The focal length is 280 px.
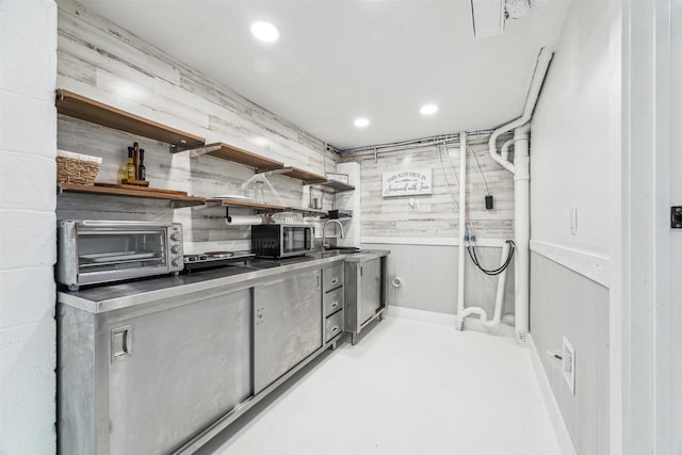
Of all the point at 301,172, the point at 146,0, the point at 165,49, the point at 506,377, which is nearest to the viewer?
the point at 146,0

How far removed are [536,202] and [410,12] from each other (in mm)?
1904

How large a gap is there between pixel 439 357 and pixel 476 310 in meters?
0.87

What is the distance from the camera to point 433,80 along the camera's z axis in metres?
2.17

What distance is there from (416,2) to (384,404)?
2425mm

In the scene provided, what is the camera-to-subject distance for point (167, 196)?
1617 millimetres

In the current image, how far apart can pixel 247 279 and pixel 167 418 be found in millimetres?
732

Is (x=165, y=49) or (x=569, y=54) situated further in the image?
(x=165, y=49)

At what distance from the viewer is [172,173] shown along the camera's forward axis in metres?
1.93

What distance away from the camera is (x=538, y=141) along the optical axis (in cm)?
234

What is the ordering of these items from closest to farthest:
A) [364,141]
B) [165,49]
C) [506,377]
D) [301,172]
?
[165,49]
[506,377]
[301,172]
[364,141]

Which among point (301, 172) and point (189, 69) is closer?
point (189, 69)

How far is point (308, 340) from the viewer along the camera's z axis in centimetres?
225

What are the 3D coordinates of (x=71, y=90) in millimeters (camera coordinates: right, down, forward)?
(-1419, -725, 1453)

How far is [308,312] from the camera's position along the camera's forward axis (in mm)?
2246

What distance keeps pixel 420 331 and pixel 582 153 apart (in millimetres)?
2496

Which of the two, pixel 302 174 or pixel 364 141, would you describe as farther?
pixel 364 141

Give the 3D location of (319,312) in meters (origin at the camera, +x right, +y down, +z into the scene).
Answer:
(-0.19, 0.74, 2.40)

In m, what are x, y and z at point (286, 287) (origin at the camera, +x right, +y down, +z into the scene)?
(-0.40, 0.44, 2.01)

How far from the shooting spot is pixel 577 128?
1.30m

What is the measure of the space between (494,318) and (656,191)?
2612mm

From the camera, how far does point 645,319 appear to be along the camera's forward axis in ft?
2.64

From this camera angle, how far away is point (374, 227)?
3887mm
